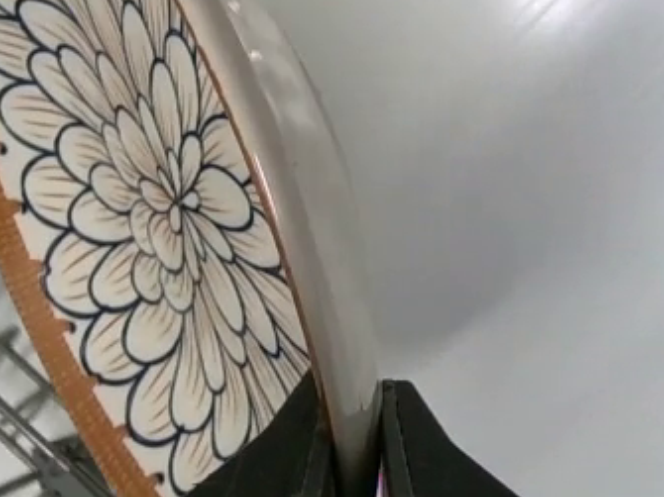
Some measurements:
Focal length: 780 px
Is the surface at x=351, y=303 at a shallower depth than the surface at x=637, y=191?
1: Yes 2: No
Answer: 1
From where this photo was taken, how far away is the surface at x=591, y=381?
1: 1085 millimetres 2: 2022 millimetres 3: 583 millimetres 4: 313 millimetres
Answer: 4
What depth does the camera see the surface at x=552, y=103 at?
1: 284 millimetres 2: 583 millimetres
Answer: 1
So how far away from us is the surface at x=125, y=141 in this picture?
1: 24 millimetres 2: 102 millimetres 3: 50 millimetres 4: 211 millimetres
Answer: 4
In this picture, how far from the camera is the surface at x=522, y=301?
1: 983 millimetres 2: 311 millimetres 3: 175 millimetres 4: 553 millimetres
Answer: 2
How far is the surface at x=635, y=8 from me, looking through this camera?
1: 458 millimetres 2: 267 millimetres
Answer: 2
